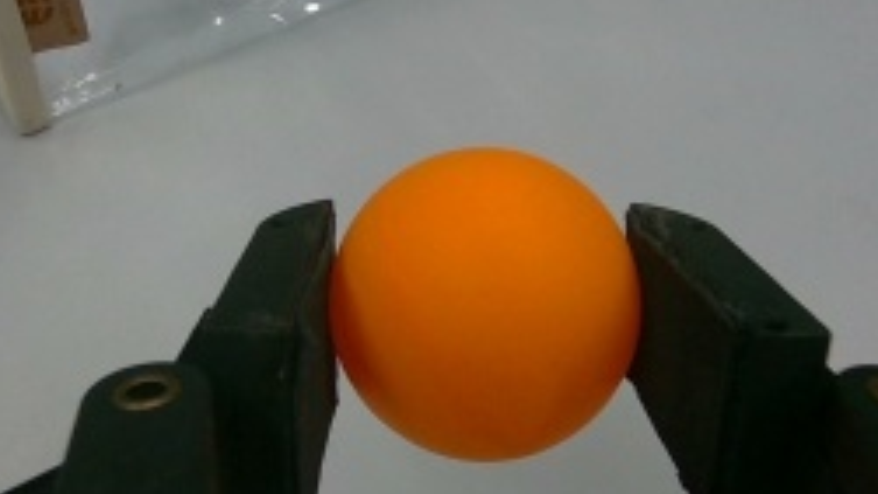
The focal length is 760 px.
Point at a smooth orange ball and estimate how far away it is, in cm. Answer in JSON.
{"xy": [484, 268], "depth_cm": 7.3}
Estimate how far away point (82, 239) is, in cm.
22.7
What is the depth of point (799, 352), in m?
0.068
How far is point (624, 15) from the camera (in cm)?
30.0
